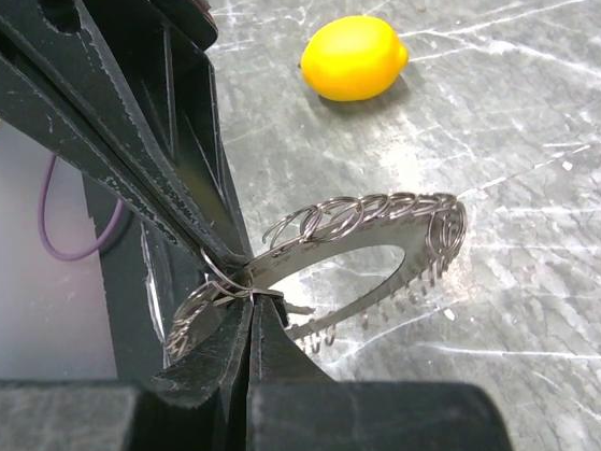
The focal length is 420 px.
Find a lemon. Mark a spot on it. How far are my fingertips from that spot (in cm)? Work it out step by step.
Where the fingertips would meet: pixel (254, 305), depth ≈ 14.9 cm
Lemon: pixel (353, 58), depth ≈ 34.0 cm
Forward = object depth - fingertip depth = 34.0 - 14.9 = 19.1 cm
Right of the fingertips ≈ 7.3 cm
Down from the fingertips ≈ -17.6 cm
Straight-line distance = sqrt(forward^2 + right^2 + down^2) = sqrt(19.1^2 + 7.3^2 + (-17.6)^2) = 27.0 cm
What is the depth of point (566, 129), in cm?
32.1
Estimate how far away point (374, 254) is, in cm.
34.3
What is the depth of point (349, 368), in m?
0.325
